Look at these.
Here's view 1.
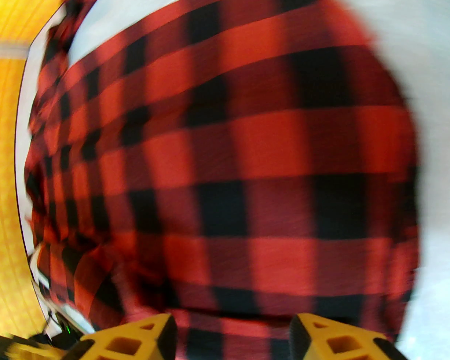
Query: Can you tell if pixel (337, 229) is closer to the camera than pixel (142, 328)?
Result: No.
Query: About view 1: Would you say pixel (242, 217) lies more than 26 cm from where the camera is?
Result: No.
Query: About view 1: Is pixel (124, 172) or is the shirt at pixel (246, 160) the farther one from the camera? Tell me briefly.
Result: It's pixel (124, 172).
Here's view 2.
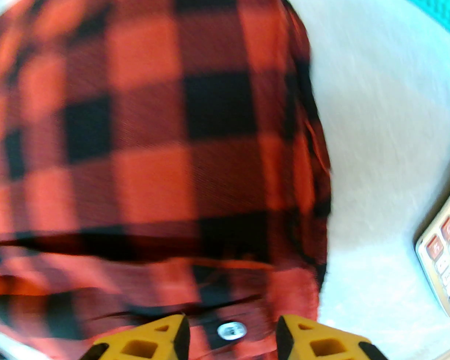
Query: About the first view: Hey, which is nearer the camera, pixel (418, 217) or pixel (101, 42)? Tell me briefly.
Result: That's pixel (418, 217).
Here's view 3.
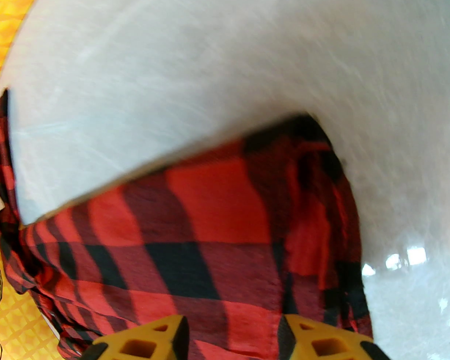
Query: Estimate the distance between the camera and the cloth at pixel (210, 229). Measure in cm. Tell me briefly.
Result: Somewhere near 10.6 cm.
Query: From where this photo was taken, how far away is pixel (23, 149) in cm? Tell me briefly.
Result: It's 21.0 cm away.
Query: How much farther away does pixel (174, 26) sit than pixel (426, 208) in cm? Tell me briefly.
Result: 2.7 cm more distance.
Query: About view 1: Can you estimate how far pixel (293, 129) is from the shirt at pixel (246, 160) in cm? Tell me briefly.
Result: About 3.5 cm.
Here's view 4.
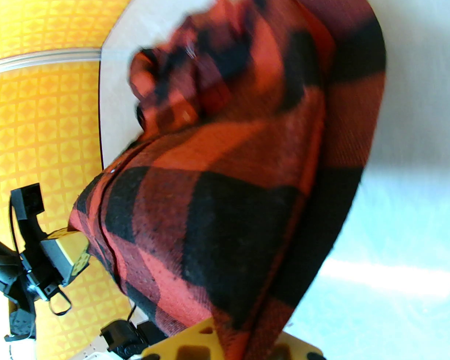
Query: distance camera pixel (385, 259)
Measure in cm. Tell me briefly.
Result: Somewhere near 13.3 cm.
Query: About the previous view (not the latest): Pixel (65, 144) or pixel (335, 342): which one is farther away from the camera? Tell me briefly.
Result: Pixel (65, 144).
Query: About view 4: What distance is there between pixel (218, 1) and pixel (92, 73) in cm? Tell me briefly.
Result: Roughly 64.8 cm.
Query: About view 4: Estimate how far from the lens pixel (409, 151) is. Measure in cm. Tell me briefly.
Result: It's 11.7 cm away.
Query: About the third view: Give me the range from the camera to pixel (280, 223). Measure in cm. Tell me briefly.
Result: It's 9.3 cm away.
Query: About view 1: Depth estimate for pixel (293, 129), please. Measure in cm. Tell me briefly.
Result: About 14.0 cm.
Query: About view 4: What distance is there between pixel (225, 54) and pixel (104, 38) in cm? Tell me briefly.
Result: Around 62.8 cm.
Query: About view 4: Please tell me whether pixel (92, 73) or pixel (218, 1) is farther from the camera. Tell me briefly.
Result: That's pixel (92, 73).
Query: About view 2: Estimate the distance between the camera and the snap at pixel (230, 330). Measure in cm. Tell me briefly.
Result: Looks like 12.8 cm.
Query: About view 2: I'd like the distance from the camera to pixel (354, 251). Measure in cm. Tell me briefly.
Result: That's 13.7 cm.
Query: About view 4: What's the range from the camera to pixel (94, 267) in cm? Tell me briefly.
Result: Roughly 63.7 cm from the viewpoint.
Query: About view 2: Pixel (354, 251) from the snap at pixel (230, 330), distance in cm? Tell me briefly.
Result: approx 9.2 cm
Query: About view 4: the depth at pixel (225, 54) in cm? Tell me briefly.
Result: Looks like 19.0 cm.
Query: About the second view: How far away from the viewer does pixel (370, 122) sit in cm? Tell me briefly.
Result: It's 13.1 cm away.
